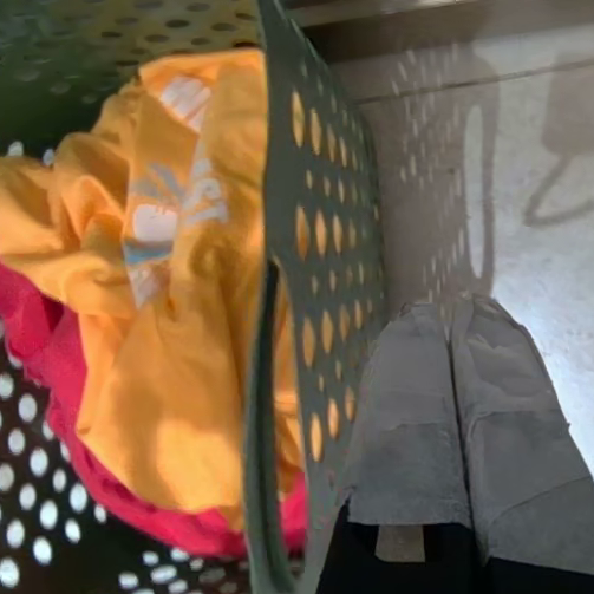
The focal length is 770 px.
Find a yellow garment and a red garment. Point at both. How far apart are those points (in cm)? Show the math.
Yellow garment: pixel (147, 197), depth ≈ 42.6 cm
Red garment: pixel (41, 333), depth ≈ 45.8 cm
Difference in the image plane ≈ 10.5 cm
Depth difference = 45.8 - 42.6 = 3.2 cm
Distance = sqrt(difference in the image plane^2 + depth difference^2) = sqrt(10.5^2 + 3.2^2) = 11.0 cm
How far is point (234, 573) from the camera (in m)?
0.538
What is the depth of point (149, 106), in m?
0.446
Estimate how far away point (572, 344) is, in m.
0.531
